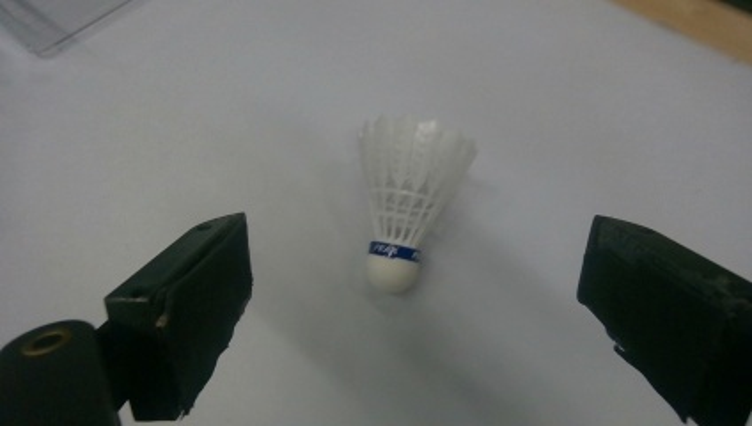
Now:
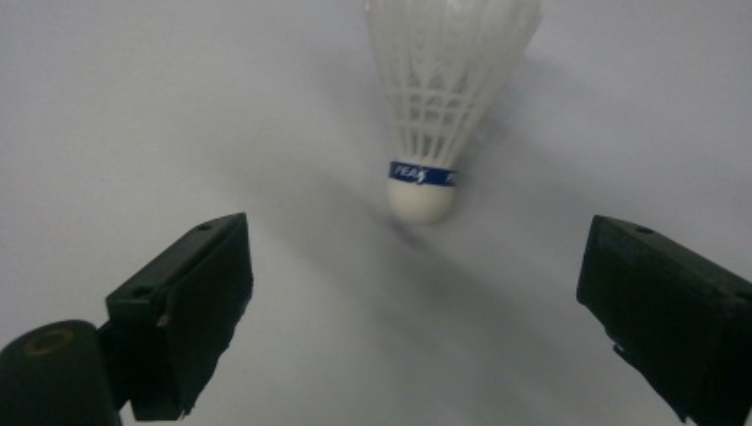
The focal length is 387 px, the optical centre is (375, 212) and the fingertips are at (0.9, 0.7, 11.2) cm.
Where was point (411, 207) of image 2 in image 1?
[385, 276]
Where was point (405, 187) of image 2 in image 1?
[381, 260]
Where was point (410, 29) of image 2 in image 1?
[390, 149]
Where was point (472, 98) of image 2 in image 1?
[432, 198]
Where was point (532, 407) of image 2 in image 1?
out of view
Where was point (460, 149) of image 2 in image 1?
[423, 235]
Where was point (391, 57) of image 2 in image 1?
[375, 167]
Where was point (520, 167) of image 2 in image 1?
[468, 254]
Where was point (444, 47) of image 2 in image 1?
[412, 162]
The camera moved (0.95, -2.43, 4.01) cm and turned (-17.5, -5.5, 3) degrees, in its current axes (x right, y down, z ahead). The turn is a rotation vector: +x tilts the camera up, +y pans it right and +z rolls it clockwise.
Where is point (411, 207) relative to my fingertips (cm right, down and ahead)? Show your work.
Same point in image 1: (385, 276)
Lens distortion: small
Without the rotation = (385, 276) rotated by (17.5, 5.5, -3) degrees = (423, 155)
Parallax in y = 155 - 207 = -52 px
Pixels from centre = 155 - 212 = -57 px
Depth = (focal length * move down - pixels from centre * move ahead) / parallax = (387 * (-2.43) - (-57) * 4.01) / (-52) = (-940.41 - (-228.57)) / (-52) = -711.84 / (-52) = 13.7 cm
Right of the camera = (x - centre x) * depth / focal length = (411 - 375) * 13.7 / 387 = 1.3 cm
Down from the camera = (y - centre y) * depth / focal length = (207 - 212) * 13.7 / 387 = -0.2 cm
From the fingertips = (right, down, depth) - fingertips = (1.3, -0.2, 13.7) - (0.9, 0.7, 11.2) = (0.4, -0.9, 2.5) cm
Between the fingers? no
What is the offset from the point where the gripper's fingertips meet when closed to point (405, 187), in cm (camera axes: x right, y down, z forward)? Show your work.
Same point in image 1: (381, 260)
Lens distortion: small
Without the rotation = (381, 260) rotated by (17.5, 5.5, -3) degrees = (418, 139)
Parallax in y = 139 - 187 = -48 px
Pixels from centre = 139 - 212 = -73 px
Depth = (focal length * move down - pixels from centre * move ahead) / parallax = (387 * (-2.43) - (-73) * 4.01) / (-48) = (-940.41 - (-292.73)) / (-48) = -647.68 / (-48) = 13.5 cm
Right of the camera = (x - centre x) * depth / focal length = (405 - 375) * 13.5 / 387 = 1.0 cm
Down from the camera = (y - centre y) * depth / focal length = (187 - 212) * 13.5 / 387 = -0.9 cm
From the fingertips = (right, down, depth) - fingertips = (1.0, -0.9, 13.5) - (0.9, 0.7, 11.2) = (0.1, -1.6, 2.3) cm
Between the fingers? no
